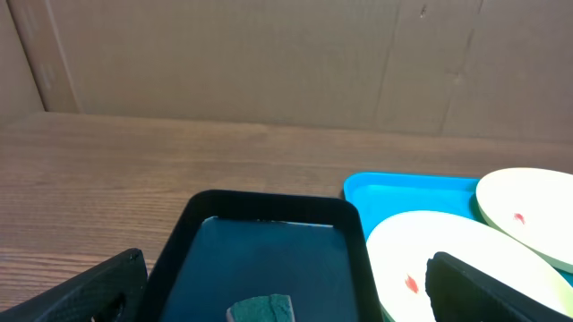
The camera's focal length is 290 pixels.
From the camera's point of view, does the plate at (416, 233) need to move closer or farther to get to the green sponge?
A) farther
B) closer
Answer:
B
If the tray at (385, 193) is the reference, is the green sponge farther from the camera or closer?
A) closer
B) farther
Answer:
A
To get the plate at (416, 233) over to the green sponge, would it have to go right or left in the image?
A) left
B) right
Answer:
A
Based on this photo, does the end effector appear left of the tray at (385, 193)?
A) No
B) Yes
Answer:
B
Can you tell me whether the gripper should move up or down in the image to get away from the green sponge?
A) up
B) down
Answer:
A
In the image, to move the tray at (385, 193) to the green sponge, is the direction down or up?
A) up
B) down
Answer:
B
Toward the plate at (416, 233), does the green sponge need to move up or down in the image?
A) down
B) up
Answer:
B
